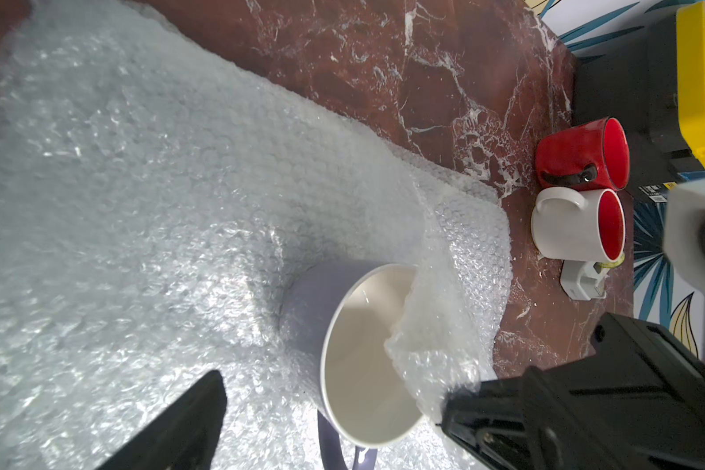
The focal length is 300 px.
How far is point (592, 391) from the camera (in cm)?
11.3
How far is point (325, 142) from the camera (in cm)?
23.0
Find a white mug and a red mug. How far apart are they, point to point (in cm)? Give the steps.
White mug: pixel (578, 220), depth ≈ 35.7 cm
Red mug: pixel (583, 156), depth ≈ 36.6 cm
Difference in the image plane ≈ 7.6 cm
Depth difference = 36.6 − 35.7 = 0.9 cm
Total distance = √(difference in the image plane² + depth difference²) = √(7.6² + 0.9²) = 7.7 cm
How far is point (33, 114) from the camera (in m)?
0.14
